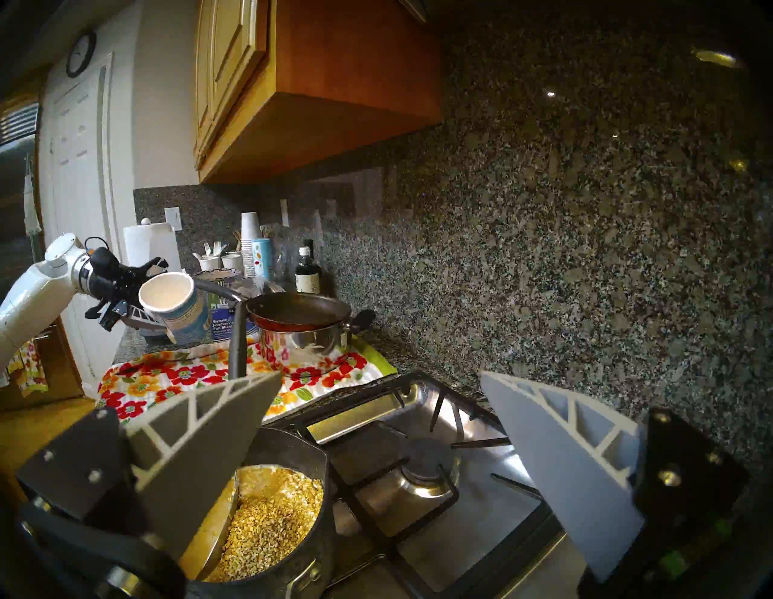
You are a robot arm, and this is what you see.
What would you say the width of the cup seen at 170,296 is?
6.5 centimeters
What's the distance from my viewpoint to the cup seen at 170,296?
41.5 centimeters
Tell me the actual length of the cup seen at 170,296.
12.1 centimeters
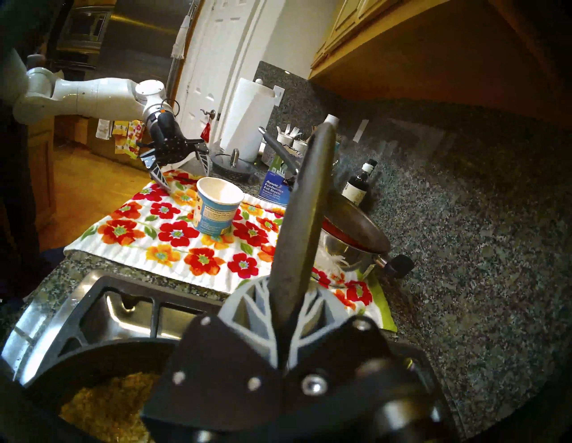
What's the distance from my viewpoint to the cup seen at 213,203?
36.3 centimeters
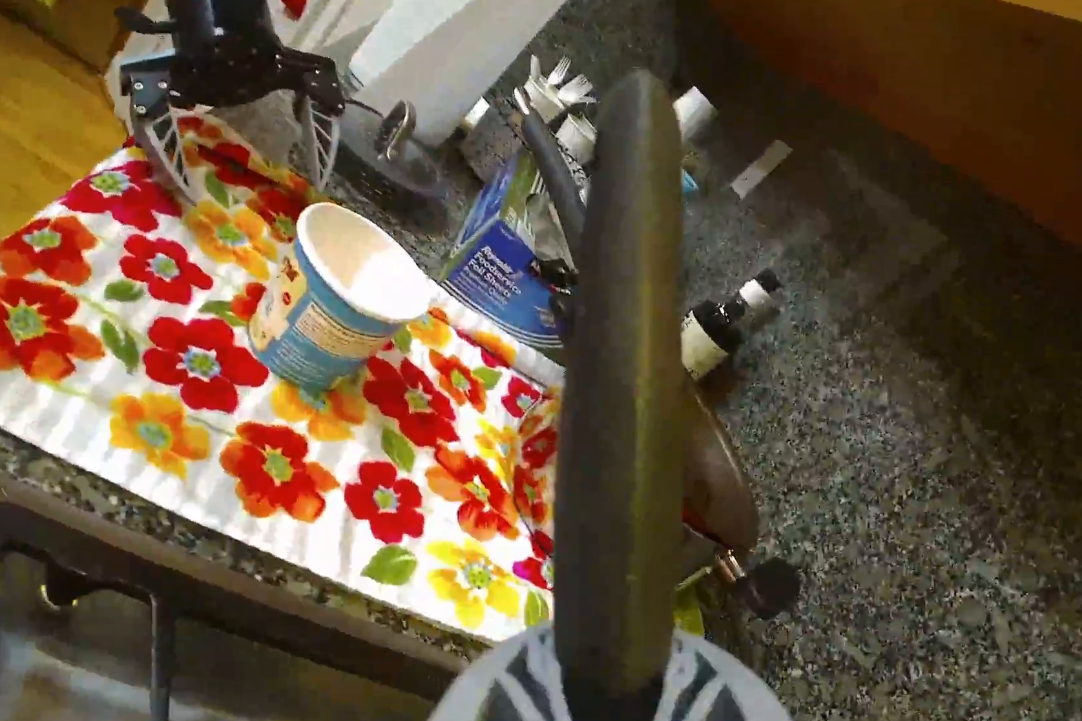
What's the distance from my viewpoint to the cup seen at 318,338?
35.2 centimeters
